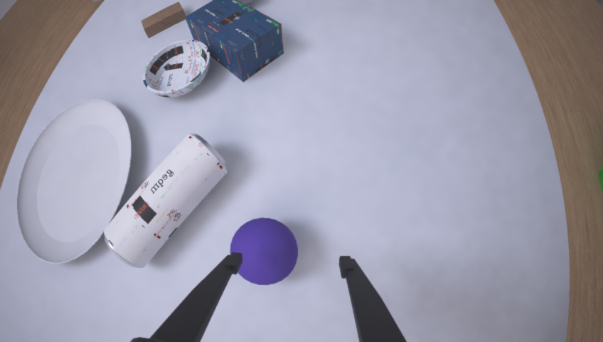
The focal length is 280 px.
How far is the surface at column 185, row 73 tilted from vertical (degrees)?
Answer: Approximately 90°.
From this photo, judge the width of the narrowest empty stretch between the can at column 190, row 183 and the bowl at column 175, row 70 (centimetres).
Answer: Approximately 7 cm.
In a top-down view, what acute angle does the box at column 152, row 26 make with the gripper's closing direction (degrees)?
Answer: Approximately 33°.
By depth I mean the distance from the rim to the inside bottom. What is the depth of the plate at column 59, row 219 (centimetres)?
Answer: Approximately 2 cm.
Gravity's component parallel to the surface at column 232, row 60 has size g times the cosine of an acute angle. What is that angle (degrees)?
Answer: Approximately 0°.
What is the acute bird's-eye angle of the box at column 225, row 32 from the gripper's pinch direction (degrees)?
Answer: Approximately 43°.
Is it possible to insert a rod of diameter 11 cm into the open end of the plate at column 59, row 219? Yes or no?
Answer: Yes.
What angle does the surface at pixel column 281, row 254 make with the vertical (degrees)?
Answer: Approximately 52°.
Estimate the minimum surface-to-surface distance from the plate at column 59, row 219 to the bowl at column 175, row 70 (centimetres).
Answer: Approximately 4 cm.
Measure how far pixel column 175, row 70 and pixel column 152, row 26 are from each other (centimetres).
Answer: Approximately 12 cm.
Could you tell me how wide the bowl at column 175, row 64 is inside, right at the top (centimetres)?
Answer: Approximately 8 cm.
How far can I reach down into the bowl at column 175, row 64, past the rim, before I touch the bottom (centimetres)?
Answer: Approximately 2 cm.
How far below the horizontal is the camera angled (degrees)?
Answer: Approximately 68°.
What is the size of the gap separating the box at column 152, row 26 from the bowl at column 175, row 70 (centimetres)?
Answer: Approximately 9 cm.
